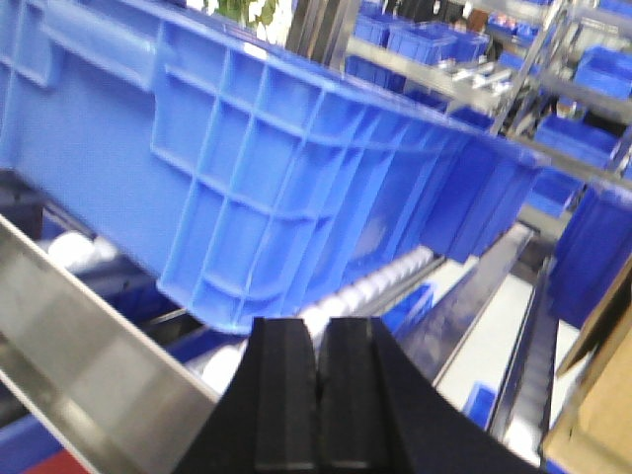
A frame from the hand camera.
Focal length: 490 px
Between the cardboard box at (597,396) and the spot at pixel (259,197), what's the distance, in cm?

24.0 cm

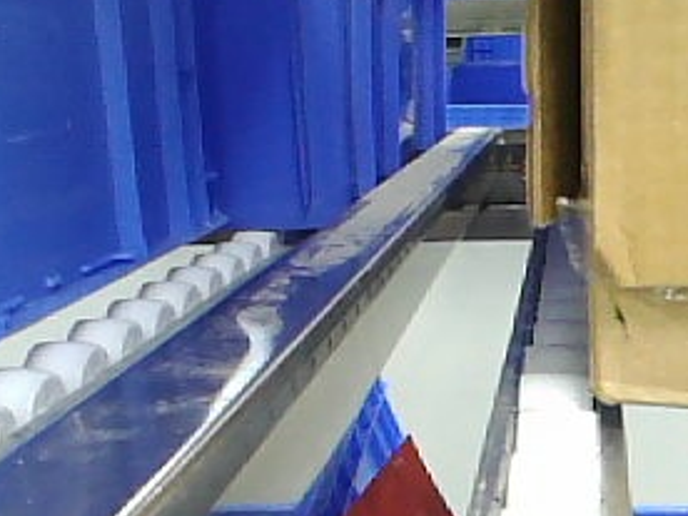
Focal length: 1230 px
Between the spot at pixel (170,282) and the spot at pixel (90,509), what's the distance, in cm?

30.9 cm

